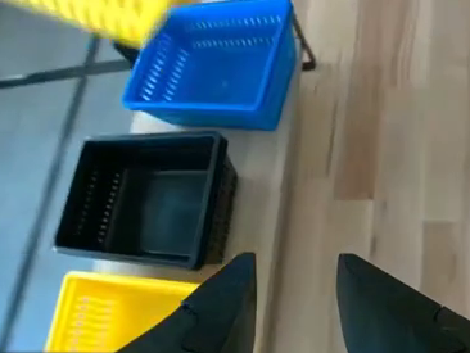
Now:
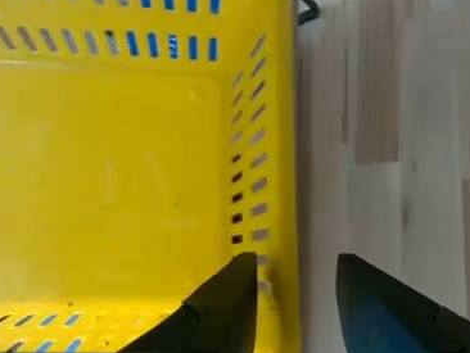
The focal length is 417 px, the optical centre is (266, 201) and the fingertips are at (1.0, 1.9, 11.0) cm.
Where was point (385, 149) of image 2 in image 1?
[362, 187]
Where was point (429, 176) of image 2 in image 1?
[396, 215]
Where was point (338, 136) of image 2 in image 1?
[321, 171]
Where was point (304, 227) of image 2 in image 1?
[281, 247]
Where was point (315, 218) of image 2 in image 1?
[291, 240]
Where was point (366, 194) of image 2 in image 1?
[341, 224]
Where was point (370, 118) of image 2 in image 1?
[351, 161]
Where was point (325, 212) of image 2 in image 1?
[302, 236]
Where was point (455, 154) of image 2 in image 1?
[420, 199]
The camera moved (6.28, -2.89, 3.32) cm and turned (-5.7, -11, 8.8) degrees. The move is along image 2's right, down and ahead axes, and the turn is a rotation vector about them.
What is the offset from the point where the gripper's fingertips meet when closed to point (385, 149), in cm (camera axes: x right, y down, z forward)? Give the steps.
Same point in image 1: (362, 187)
Lens distortion: small
Without the rotation = (362, 187) rotated by (5.7, 11, -8.8) degrees = (446, 121)
Shift in x = 446 - 385 = 61 px
Pixels from centre = 446 - 266 = 180 px
Depth = (focal length × move right - pixels from centre × move ahead) / shift = (417 × 6.28 - 180 × 3.32) / 61 = (2618.76 - 597.6) / 61 = 2021.16 / 61 = 33.1 cm
Right of the camera = (x - centre x) × depth / focal length = (385 - 266) × 33.1 / 417 = 9.4 cm
Down from the camera = (y - centre y) × depth / focal length = (149 - 201) × 33.1 / 417 = -4.1 cm
Offset = (right, down, depth) - fingertips = (9.4, -4.1, 33.1) - (1.0, 1.9, 11.0) = (8.4, -6.0, 22.1) cm
Would closing now pinch that exact spot? no
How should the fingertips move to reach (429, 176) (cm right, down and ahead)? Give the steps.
Same point in image 1: (396, 215)
Lens distortion: small
Without the rotation = (396, 215) rotated by (5.7, 11, -8.8) degrees = (489, 145)
Shift in x = 489 - 429 = 60 px
Pixels from centre = 489 - 266 = 223 px
Depth = (focal length × move right - pixels from centre × move ahead) / shift = (417 × 6.28 - 223 × 3.32) / 60 = (2618.76 - 740.36) / 60 = 1878.4 / 60 = 31.3 cm
Right of the camera = (x - centre x) × depth / focal length = (429 - 266) × 31.3 / 417 = 12.2 cm
Down from the camera = (y - centre y) × depth / focal length = (176 - 201) × 31.3 / 417 = -1.9 cm
Offset = (right, down, depth) - fingertips = (12.2, -1.9, 31.3) - (1.0, 1.9, 11.0) = (11.2, -3.8, 20.3) cm
Would closing now pinch that exact spot? no
